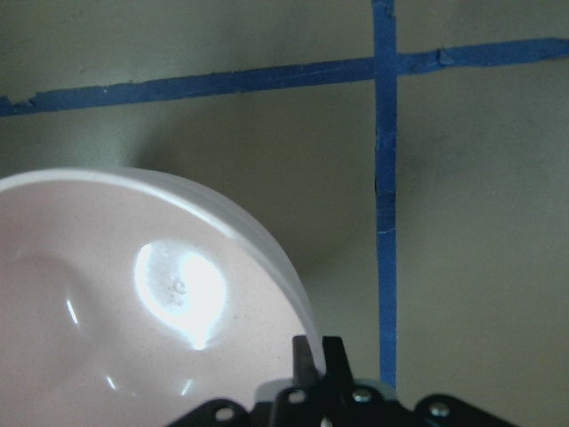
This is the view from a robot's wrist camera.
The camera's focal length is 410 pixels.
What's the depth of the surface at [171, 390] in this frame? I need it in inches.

8.3 inches

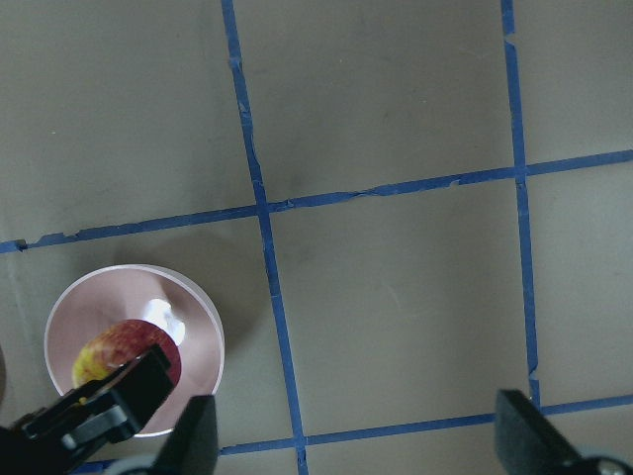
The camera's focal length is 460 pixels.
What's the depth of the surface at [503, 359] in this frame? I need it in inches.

17.6 inches

